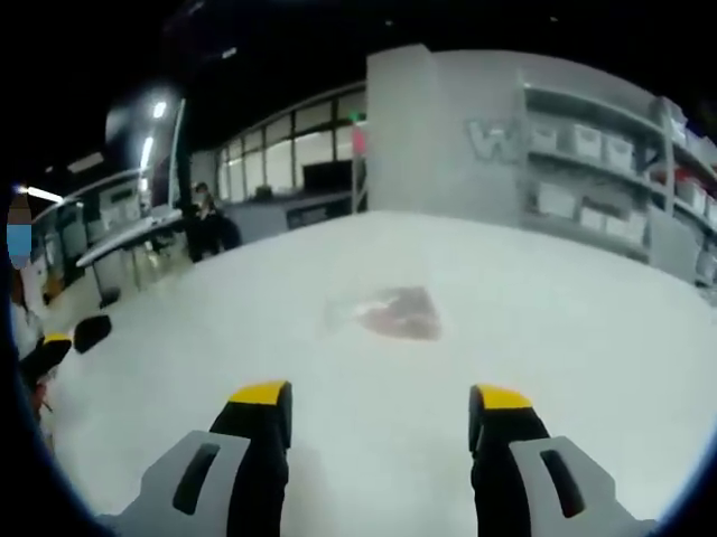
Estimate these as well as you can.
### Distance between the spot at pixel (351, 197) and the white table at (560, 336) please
~8.6 feet

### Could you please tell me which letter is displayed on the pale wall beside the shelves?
A large letter W is displayed on the wall.

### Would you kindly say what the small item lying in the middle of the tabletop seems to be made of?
It seems to be made of thin, partly clear plastic.

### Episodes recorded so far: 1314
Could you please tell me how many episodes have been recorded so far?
So far, 1314 episodes have been recorded.

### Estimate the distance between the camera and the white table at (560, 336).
~0.7 feet

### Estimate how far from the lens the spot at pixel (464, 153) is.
~7.0 feet

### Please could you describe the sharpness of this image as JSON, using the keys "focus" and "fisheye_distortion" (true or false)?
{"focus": "blurry", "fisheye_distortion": true}

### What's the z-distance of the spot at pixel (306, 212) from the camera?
~7.0 feet

